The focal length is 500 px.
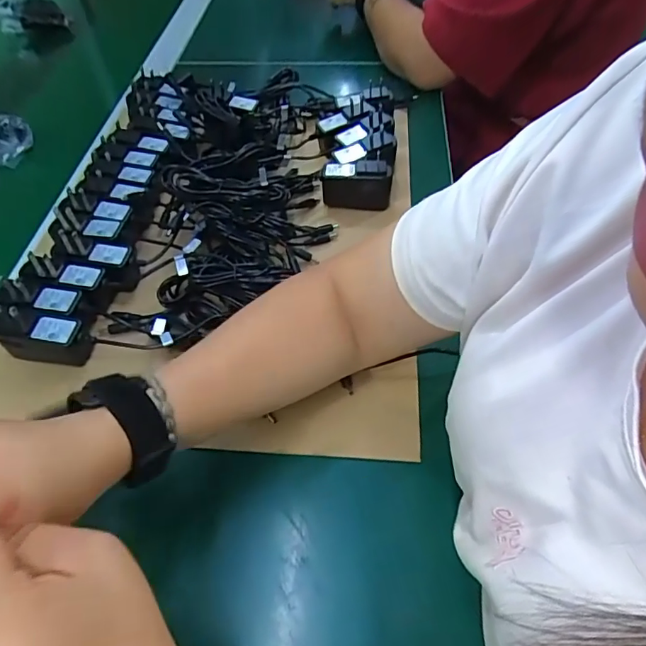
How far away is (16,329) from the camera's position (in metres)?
0.395

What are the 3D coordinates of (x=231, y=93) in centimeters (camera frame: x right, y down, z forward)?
(-11.6, -29.1, 63.0)

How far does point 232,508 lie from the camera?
370mm

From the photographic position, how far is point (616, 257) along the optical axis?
197 mm

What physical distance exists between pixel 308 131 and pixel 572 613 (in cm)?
59.1

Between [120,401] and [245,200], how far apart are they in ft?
0.894

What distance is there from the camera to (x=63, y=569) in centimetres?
17.7

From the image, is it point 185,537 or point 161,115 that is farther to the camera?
point 161,115

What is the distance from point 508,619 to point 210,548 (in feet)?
0.726

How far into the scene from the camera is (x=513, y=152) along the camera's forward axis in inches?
9.50

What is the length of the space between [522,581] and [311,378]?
7.08 inches

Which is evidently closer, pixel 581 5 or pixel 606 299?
pixel 606 299

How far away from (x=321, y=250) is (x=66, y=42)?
783 mm

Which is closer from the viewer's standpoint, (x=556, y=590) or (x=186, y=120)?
(x=556, y=590)

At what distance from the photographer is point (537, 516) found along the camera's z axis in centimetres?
23.7

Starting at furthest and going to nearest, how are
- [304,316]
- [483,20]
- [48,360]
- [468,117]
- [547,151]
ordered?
[468,117] → [483,20] → [48,360] → [304,316] → [547,151]

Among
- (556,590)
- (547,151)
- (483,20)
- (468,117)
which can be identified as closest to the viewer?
(556,590)

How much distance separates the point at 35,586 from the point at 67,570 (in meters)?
0.028

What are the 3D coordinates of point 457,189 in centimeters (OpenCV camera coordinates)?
(7.6, -7.5, 28.1)

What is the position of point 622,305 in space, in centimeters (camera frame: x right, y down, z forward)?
(11.9, -0.7, 19.7)

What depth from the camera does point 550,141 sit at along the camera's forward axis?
8.60 inches

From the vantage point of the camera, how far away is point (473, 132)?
32.53 inches

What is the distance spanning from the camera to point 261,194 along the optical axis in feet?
1.593
